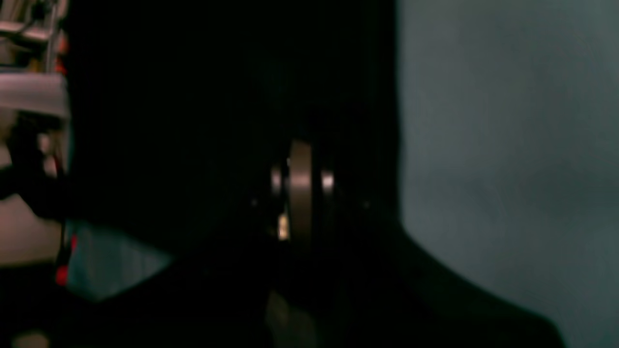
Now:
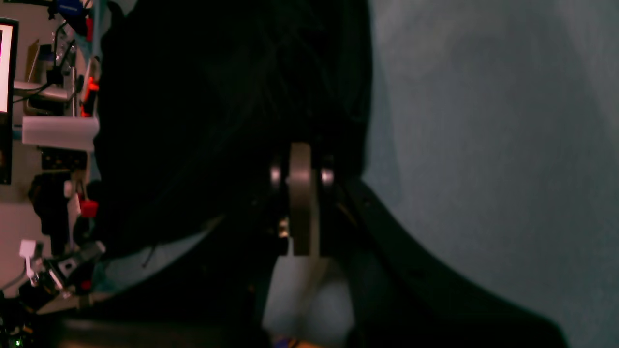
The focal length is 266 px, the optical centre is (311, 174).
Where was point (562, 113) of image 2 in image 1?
out of view
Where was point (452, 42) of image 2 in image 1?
out of view
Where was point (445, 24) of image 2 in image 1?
out of view
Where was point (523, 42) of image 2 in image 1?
out of view
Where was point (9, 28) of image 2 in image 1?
out of view
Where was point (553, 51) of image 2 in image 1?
out of view
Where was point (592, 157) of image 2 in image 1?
out of view
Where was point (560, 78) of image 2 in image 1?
out of view
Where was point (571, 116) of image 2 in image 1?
out of view
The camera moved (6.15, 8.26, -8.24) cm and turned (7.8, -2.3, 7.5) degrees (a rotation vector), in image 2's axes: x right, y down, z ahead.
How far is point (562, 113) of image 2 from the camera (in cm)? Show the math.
Same point in image 1: out of view, so can't triangulate
Depth ≈ 8.9 cm
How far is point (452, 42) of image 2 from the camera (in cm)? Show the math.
Same point in image 1: out of view, so can't triangulate
Depth ≈ 11.1 cm
